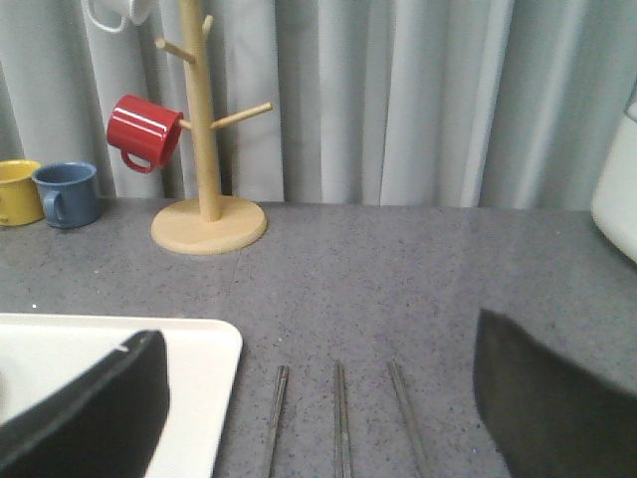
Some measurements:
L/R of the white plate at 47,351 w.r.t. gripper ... left
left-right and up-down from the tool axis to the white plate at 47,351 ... 24.5 centimetres to the left; 18.7 centimetres down
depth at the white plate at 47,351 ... 44.2 centimetres
